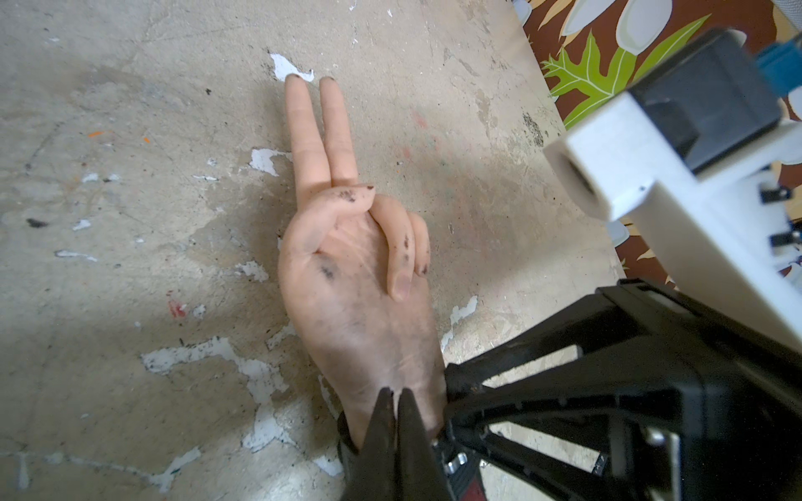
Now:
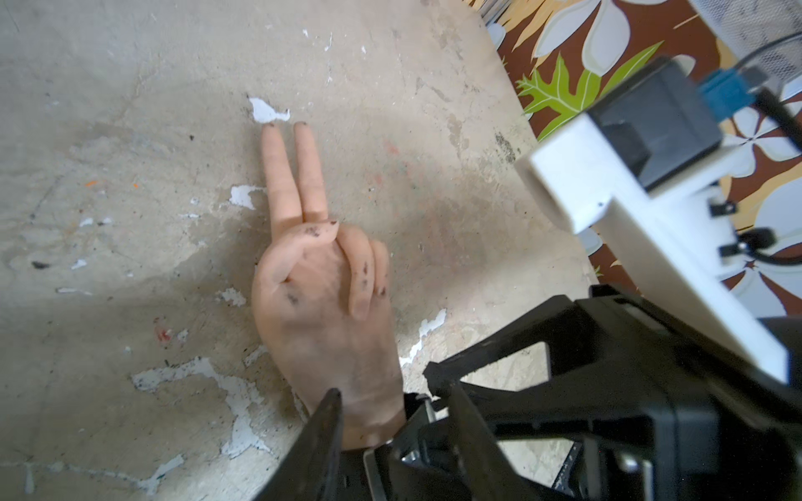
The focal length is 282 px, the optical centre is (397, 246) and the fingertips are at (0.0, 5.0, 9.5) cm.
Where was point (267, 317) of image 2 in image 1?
[299, 292]
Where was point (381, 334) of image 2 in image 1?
[422, 318]
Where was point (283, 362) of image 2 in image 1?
[316, 345]
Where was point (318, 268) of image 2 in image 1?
[351, 241]
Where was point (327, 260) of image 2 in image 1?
[360, 232]
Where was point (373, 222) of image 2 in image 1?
[402, 198]
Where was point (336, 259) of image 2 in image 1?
[370, 232]
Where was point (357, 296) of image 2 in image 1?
[397, 273]
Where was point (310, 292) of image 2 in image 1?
[345, 266]
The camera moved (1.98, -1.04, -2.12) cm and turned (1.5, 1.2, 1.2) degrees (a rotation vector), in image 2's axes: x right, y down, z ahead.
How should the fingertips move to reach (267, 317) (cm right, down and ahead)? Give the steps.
Match in image 1: (299, 292)
Lens distortion: small
Corrected for the turn = (299, 292) rotated by (-1.5, -1.2, -1.2) degrees = (293, 302)
Shift in x = 293 - 267 = 26 px
Pixels from centre = 293 - 397 = -104 px
Depth = (focal length * move right - pixels from centre * move ahead) / shift = (282 * 1.98 - (-104) * (-2.12)) / 26 = (558.36 - 220.48) / 26 = 337.88 / 26 = 13.0 cm
Right of the camera: about -6.0 cm
Down from the camera: about 3.1 cm
Offset = (right, down, depth) - fingertips = (-6.0, 3.1, 13.0) - (0.0, 5.0, 9.5) = (-6.0, -1.9, 3.5) cm
Between the fingers? no
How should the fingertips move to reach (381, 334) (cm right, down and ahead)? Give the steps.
Match in image 1: (422, 318)
Lens distortion: small
Corrected for the turn = (422, 318) rotated by (-1.5, -1.2, -1.2) degrees = (418, 325)
Shift in x = 418 - 381 = 37 px
Pixels from centre = 418 - 397 = 21 px
Depth = (focal length * move right - pixels from centre * move ahead) / shift = (282 * 1.98 - 21 * (-2.12)) / 37 = (558.36 - (-44.52)) / 37 = 602.88 / 37 = 16.3 cm
Right of the camera: about -0.9 cm
Down from the camera: about 4.8 cm
Offset = (right, down, depth) - fingertips = (-0.9, 4.8, 16.3) - (0.0, 5.0, 9.5) = (-0.9, -0.2, 6.8) cm
Between the fingers? no
